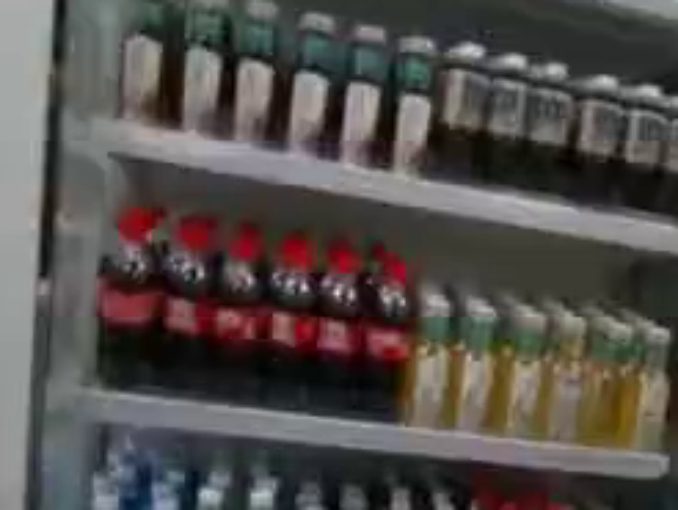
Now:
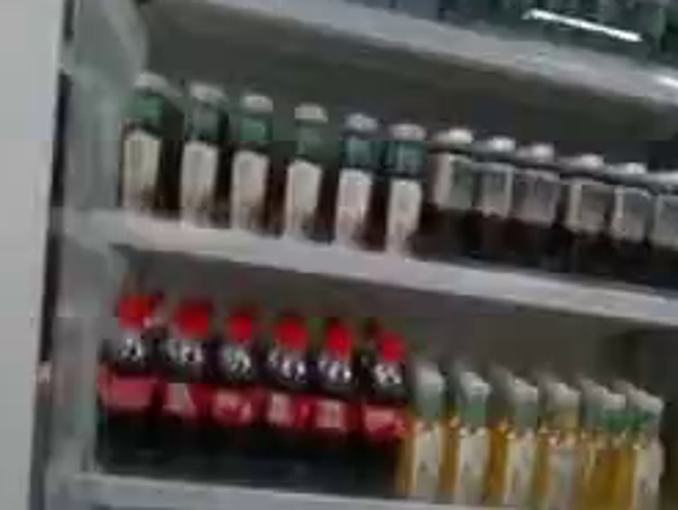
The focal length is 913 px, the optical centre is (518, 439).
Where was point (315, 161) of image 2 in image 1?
[322, 72]
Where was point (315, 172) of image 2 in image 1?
[322, 84]
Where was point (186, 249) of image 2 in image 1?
[187, 161]
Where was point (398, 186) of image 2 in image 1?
[407, 101]
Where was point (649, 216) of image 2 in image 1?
[663, 141]
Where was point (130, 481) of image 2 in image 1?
[133, 398]
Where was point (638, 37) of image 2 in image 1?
out of view
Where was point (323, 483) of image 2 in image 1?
[326, 406]
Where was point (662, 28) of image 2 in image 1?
out of view
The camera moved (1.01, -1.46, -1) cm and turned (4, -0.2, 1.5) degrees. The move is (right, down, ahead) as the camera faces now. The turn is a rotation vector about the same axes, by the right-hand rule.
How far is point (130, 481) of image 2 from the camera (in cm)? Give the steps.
Same point in image 1: (133, 398)
Lens distortion: small
With the camera's turn undone = (133, 398) rotated by (-4, 0.2, -1.5) degrees = (137, 472)
Shift in y = 472 - 481 = -9 px, too small to triangulate
Estimated depth ≈ 127.1 cm
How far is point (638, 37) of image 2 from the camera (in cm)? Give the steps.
Same point in image 1: out of view, so can't triangulate
Estimated depth ≈ 143.7 cm
